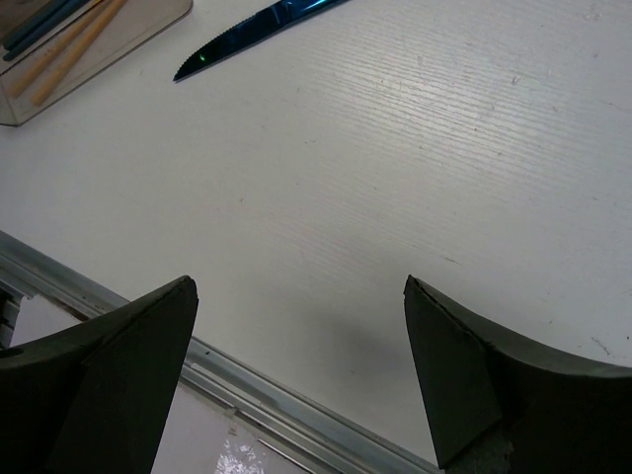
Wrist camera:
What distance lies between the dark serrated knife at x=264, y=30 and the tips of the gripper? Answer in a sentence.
The gap from the gripper tips to the dark serrated knife at x=264, y=30 is around 23.7 cm.
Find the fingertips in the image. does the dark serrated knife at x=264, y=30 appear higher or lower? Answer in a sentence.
In the image, the dark serrated knife at x=264, y=30 appears higher than the fingertips.
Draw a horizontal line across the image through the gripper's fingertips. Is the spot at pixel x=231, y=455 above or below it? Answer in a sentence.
The spot at pixel x=231, y=455 appears below the gripper's fingertips in the image.
